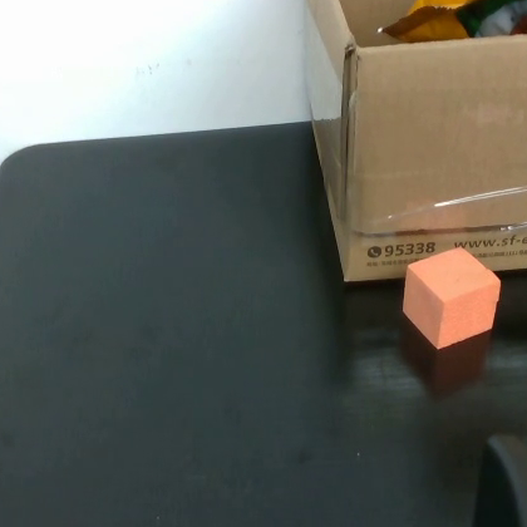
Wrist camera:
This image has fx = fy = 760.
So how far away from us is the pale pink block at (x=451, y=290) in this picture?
15.9 inches.

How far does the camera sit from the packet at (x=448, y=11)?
16.3 inches.

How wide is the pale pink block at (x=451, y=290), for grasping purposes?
2.2 inches.

